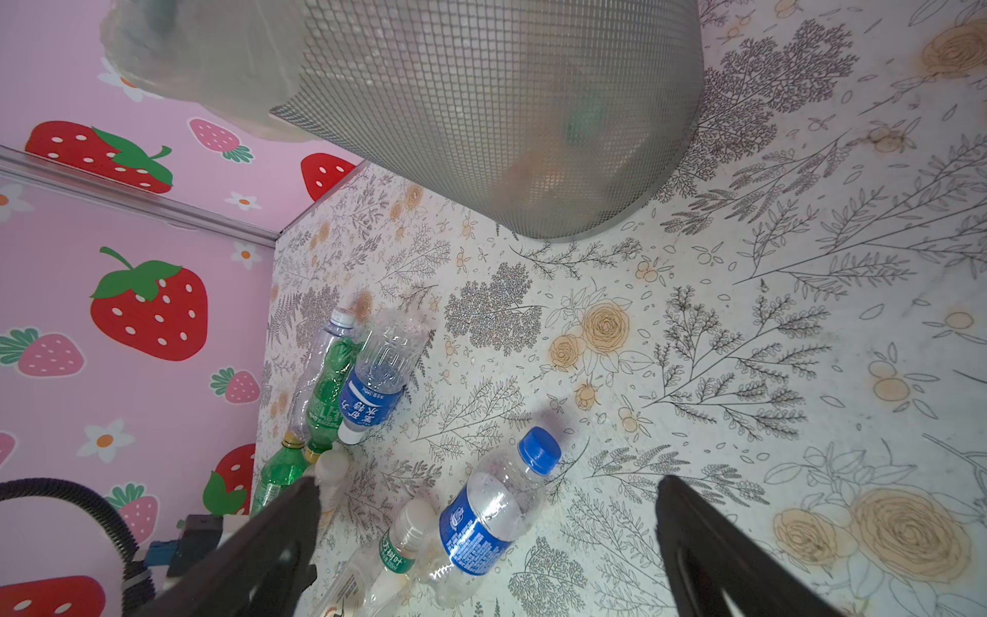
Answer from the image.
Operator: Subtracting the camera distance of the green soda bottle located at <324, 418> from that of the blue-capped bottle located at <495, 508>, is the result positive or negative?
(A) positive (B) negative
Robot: B
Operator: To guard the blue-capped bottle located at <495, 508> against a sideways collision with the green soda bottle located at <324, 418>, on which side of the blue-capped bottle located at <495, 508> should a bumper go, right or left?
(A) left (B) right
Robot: A
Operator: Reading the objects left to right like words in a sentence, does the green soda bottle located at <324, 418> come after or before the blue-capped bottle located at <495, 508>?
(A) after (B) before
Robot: B
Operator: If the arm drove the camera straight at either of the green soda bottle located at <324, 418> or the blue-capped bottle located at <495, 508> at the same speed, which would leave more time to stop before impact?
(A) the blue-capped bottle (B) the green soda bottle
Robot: B
